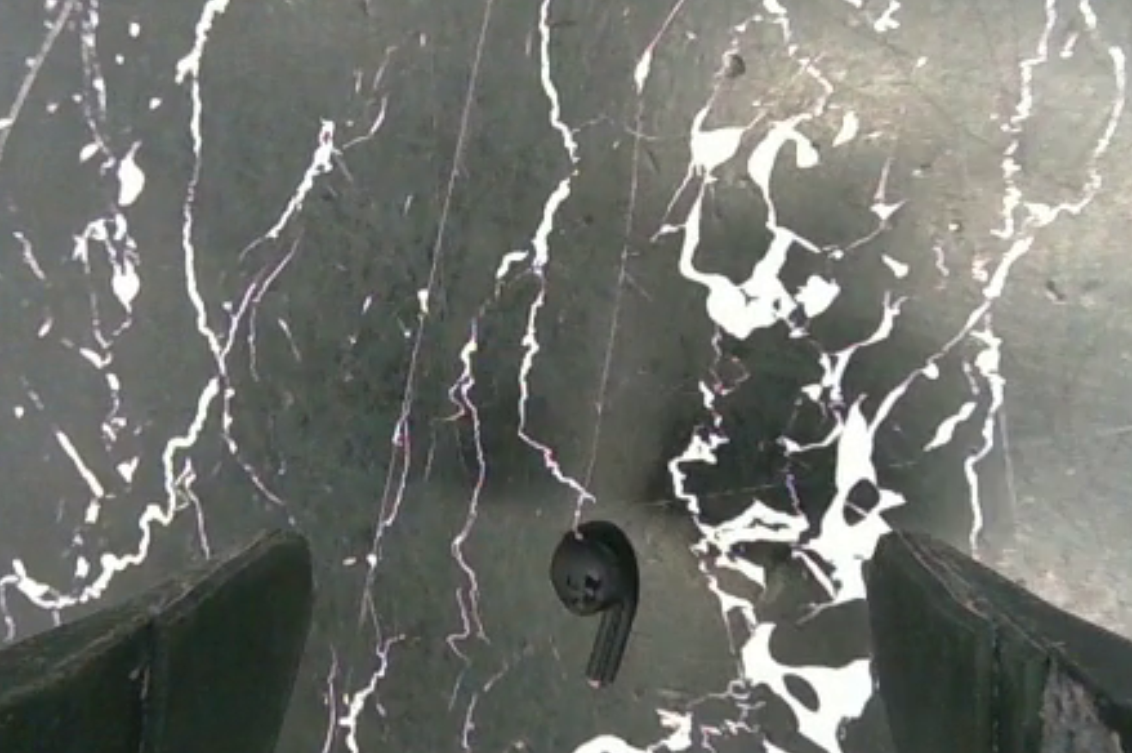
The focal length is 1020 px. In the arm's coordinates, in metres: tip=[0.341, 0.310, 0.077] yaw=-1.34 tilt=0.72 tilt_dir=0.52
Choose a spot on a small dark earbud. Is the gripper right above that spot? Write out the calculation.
Small dark earbud: at (594, 566)
Spot straight below the gripper: (666, 463)
Error right in the picture: about -0.013 m
Error up in the picture: about -0.022 m
Picture right, in the arm's axes = (cos(yaw), sin(yaw)) = (cos(-1.34), sin(-1.34)) = (0.229, -0.973)
Picture up, in the arm's axes = (-sin(yaw), cos(yaw)) = (0.973, 0.229)
Move = error right * picture right + error up * picture up = -0.013 * (0.229, -0.973) + (-0.022) * (0.973, 0.229) = (-0.024, 0.008) m
Goal = tip + move = (0.341, 0.310) + (-0.024, 0.008) = (0.317, 0.318) m
Length of the move = sqrt((-0.024)^2 + 0.008^2) = 0.025 m
Lined up (within 0.02 m)? 0.025 >= 0.02, so no
